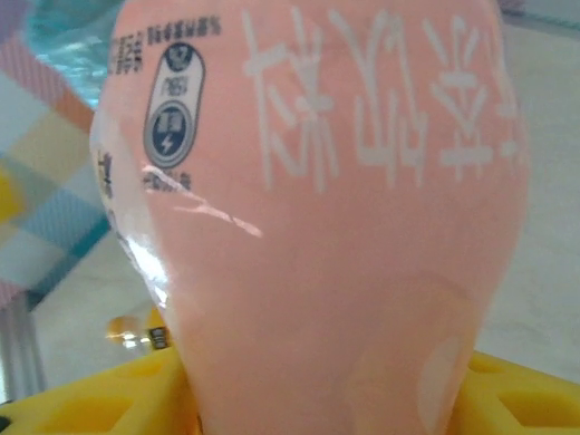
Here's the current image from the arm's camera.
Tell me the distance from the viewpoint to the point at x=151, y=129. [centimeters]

6.3 cm

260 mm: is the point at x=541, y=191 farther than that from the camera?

yep

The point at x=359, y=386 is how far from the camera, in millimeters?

63 mm

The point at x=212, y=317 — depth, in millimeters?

64 mm

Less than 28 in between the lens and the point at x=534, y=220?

yep

